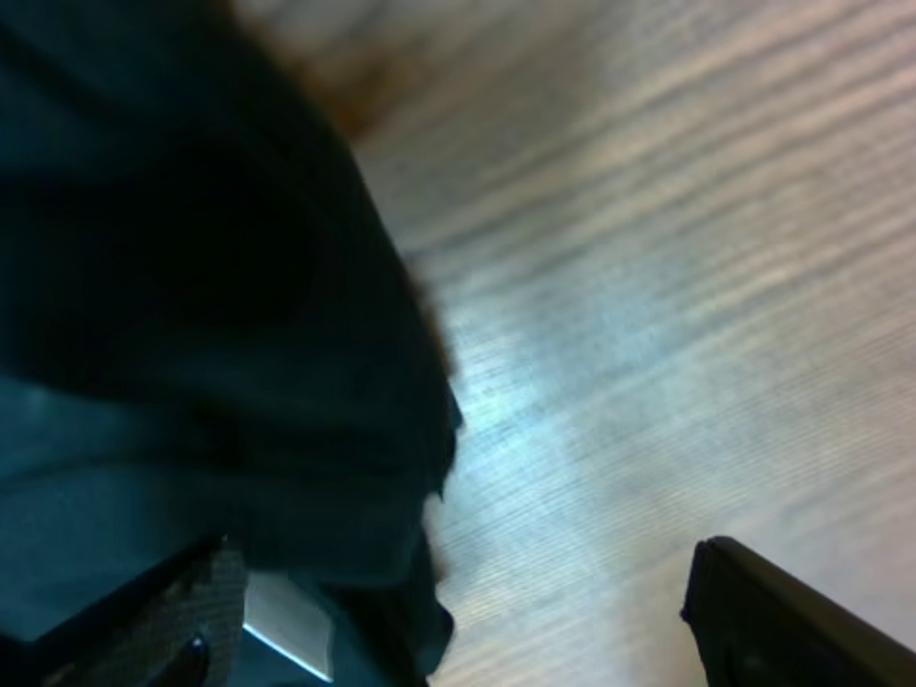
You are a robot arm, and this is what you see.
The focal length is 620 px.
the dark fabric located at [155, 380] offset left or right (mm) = left 84
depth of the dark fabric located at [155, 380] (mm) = 166
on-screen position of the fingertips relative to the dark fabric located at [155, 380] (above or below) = below
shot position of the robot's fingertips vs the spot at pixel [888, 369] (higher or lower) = lower
